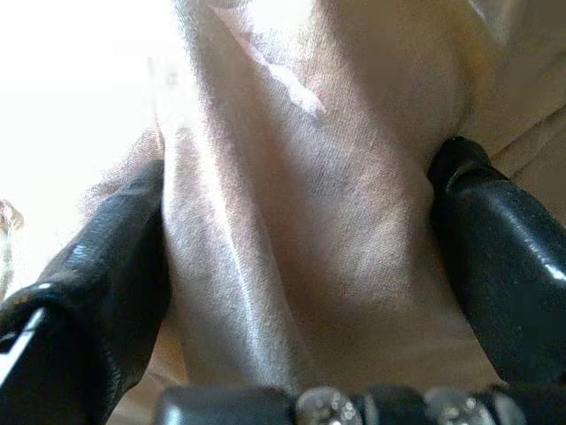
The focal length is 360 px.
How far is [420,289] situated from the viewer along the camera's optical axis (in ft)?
0.249

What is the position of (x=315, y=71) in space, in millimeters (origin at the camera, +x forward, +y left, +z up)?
(70, -6, 28)

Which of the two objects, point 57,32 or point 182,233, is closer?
point 182,233

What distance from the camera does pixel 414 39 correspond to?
75 mm

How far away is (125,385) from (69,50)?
86 millimetres

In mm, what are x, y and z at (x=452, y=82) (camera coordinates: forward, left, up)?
(79, -38, 29)

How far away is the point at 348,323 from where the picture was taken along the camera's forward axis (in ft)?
0.254

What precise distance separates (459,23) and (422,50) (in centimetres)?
1.0

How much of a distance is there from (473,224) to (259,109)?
0.049m

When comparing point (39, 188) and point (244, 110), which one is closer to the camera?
point (244, 110)

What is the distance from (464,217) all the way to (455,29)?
4.1 cm

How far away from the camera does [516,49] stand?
0.080 metres

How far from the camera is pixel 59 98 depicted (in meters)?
0.095

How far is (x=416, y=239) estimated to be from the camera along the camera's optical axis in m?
0.075

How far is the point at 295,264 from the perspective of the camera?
7.5cm

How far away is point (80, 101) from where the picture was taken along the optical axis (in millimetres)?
93

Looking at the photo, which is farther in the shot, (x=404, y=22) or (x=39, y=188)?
(x=39, y=188)
